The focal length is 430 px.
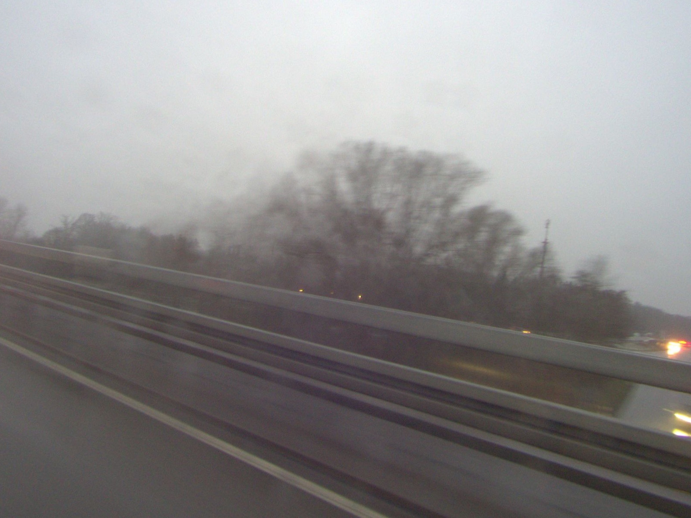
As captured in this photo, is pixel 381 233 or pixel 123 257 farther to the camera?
pixel 381 233

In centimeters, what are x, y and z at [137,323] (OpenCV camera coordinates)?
(-268, 79, 532)

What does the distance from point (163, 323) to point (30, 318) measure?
3.81 m

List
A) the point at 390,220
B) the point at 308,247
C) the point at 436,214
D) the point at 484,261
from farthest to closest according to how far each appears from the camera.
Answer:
the point at 484,261 → the point at 436,214 → the point at 390,220 → the point at 308,247

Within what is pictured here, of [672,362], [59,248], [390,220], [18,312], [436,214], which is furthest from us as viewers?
[436,214]

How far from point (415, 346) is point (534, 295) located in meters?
40.0

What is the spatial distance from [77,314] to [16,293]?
2.81 m

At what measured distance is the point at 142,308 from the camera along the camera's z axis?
5214 millimetres

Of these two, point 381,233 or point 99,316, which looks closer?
point 99,316

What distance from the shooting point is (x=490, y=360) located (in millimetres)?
4118

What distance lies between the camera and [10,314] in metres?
6.99

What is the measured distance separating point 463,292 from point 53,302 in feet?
94.8

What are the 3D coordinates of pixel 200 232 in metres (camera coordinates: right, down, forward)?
(-5.87, -1.04, 16.99)

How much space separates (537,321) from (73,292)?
150 feet

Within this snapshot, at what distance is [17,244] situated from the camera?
7.69 m

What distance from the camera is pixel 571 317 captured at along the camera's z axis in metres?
43.1

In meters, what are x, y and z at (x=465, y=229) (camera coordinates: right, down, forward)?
(8.54, -2.01, 30.91)

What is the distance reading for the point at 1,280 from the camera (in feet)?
23.4

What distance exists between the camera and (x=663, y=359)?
3.08 metres

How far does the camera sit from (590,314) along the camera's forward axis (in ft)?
153

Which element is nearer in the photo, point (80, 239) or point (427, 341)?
point (427, 341)

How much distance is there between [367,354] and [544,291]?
99.4ft

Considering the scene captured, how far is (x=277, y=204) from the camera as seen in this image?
1585 cm
